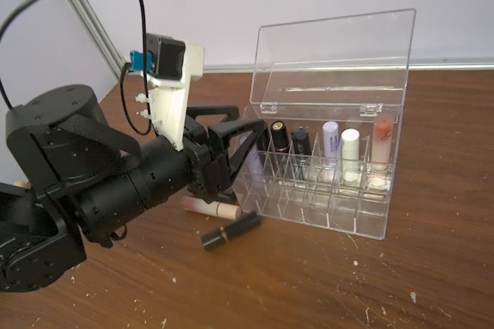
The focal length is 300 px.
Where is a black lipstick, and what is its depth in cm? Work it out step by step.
Location: (229, 231)
Edges: (203, 246), (259, 215)
Size in the image = √((259 - 203)² + (246 - 215)²) = 64 px
True size ≈ 8.2 cm
Depth = focal length · true size / size in the image = 300 · 8.2 / 64 = 38.4 cm
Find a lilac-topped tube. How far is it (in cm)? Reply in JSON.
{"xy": [255, 161], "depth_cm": 38.7}
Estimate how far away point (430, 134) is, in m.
0.41
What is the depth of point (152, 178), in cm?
27.8
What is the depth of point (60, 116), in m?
0.21
